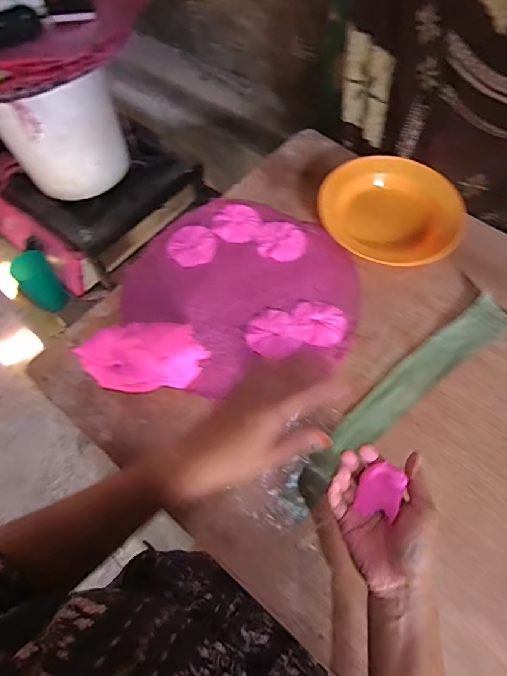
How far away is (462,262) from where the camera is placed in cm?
66.0

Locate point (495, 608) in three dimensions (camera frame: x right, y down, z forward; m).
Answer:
(0.261, 0.292, 0.456)

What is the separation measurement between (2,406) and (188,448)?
1.495 m

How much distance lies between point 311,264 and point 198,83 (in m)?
0.770

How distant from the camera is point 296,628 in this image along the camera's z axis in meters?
0.458

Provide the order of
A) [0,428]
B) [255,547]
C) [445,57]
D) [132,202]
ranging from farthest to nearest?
[0,428], [132,202], [445,57], [255,547]

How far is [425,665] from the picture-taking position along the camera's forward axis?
34.6 cm

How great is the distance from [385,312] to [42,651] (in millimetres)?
535

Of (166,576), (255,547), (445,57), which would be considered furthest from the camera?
(445,57)

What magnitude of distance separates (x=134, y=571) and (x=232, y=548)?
11.1 centimetres

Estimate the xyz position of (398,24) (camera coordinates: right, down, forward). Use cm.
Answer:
(20.0, -43.3, 58.2)

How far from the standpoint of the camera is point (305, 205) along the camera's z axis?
71.1cm

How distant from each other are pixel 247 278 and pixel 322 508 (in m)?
0.338

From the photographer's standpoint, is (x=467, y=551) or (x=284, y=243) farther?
(x=284, y=243)

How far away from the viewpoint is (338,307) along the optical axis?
62.1 centimetres

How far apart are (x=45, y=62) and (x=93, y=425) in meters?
0.476

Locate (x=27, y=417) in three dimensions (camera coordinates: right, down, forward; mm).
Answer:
(-845, 299, 1580)

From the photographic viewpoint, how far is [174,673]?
0.272 metres

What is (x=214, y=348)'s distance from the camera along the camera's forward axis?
0.592 meters

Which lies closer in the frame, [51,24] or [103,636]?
[103,636]

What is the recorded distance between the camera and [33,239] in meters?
0.866

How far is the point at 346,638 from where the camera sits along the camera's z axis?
0.452m

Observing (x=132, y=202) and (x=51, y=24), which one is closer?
(x=51, y=24)
